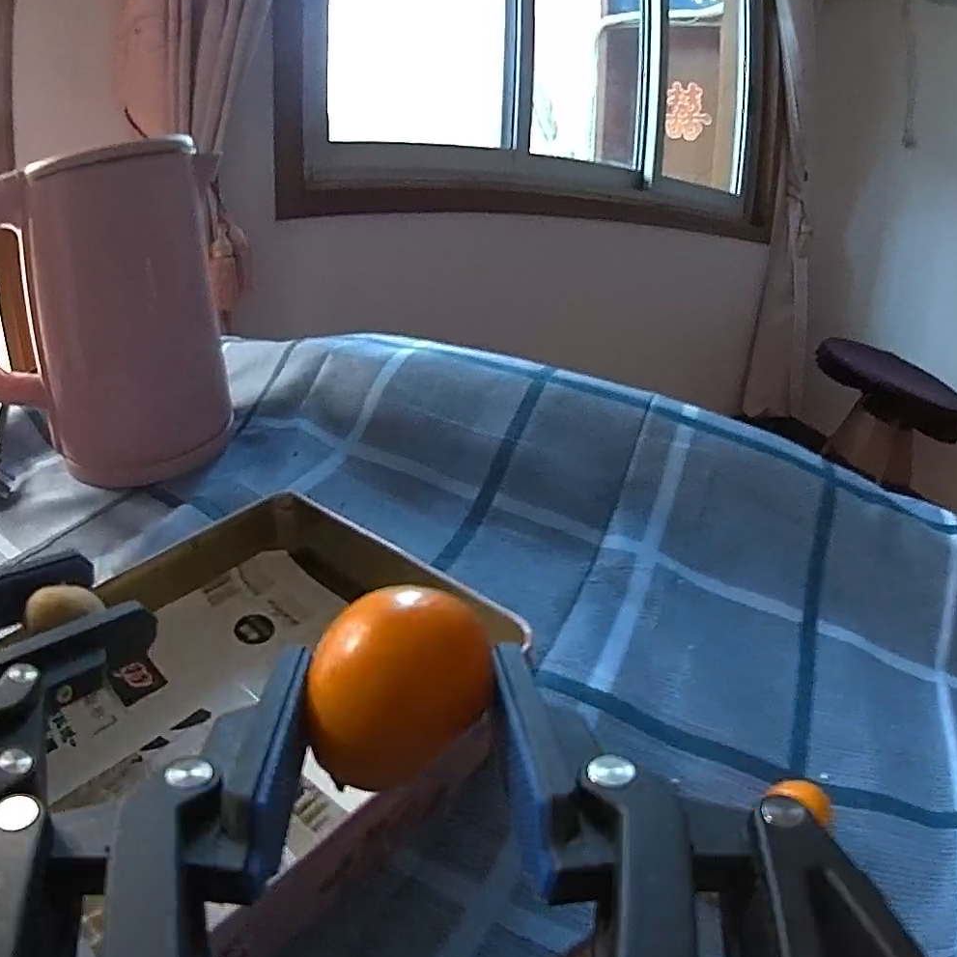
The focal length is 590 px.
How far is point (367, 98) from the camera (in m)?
1.056
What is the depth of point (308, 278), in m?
1.121
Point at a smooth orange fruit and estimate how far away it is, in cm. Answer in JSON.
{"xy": [399, 676], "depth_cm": 9.7}
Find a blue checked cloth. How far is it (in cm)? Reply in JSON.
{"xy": [742, 615], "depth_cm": 27.0}
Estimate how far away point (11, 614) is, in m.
0.147
